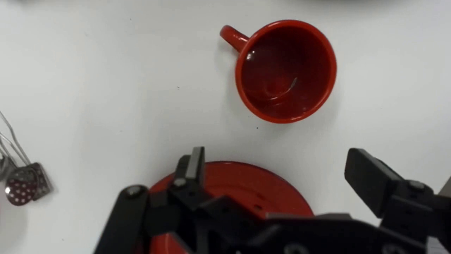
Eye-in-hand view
For the cup, the width is 0.090 meters.
Measured from the camera, the cup is 0.306 meters away.
